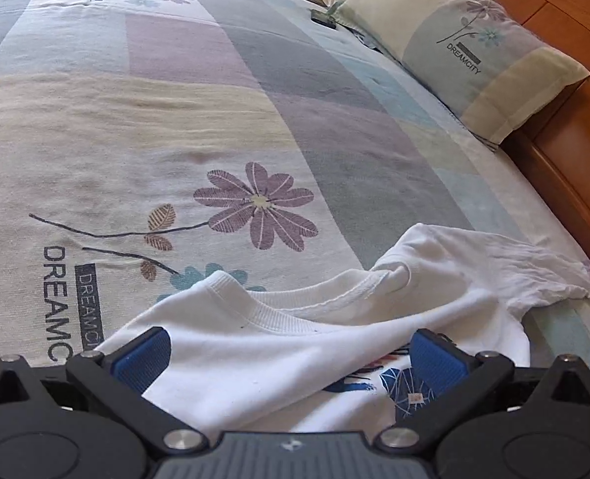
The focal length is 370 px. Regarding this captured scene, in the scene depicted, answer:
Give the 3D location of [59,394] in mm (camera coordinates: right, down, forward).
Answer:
(-64, 42, 79)

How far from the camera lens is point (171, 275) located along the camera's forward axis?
0.232 metres

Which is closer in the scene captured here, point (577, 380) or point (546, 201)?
point (577, 380)

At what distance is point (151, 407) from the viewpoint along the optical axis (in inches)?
2.75

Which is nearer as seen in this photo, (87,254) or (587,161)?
(87,254)

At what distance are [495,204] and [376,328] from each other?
1.484 feet

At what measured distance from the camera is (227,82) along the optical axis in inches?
16.77

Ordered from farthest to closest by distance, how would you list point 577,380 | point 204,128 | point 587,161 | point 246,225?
point 587,161, point 204,128, point 246,225, point 577,380

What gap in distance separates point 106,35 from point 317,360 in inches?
18.71

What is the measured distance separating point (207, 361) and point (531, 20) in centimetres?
119.8

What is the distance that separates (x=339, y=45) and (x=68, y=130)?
717 mm

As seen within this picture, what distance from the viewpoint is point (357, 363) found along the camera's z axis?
0.686 ft

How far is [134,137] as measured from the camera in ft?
0.974

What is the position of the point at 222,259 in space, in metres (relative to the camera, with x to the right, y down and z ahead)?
(-0.052, 0.014, 0.259)

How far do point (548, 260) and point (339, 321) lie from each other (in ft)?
1.564

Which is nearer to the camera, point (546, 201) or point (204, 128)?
point (204, 128)

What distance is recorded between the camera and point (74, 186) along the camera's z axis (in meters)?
0.236

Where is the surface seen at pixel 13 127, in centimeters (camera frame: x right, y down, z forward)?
(-23.9, -9.6, 23.5)

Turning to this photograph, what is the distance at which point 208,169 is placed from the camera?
1.024ft

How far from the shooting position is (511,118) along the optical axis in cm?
73.4

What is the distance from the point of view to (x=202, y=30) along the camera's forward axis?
1.701 feet

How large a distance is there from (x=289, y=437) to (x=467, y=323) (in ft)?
0.973

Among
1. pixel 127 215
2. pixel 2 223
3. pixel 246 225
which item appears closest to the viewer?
pixel 2 223
